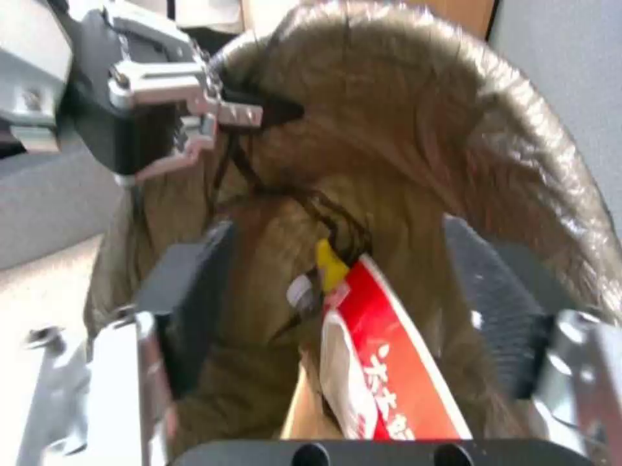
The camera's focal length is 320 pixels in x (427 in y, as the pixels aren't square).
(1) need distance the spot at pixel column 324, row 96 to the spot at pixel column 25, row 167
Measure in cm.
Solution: 70.1 cm
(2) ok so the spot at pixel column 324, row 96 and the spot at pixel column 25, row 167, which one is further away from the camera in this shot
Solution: the spot at pixel column 25, row 167
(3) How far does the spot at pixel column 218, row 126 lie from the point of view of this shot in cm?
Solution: 19.5 cm
